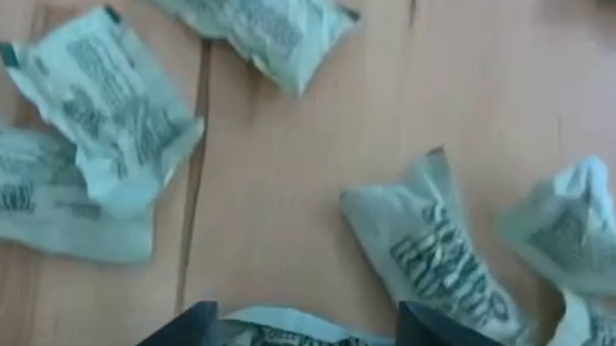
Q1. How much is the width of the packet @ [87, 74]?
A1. roughly 29 mm

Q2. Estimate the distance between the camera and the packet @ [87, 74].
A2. roughly 121 mm

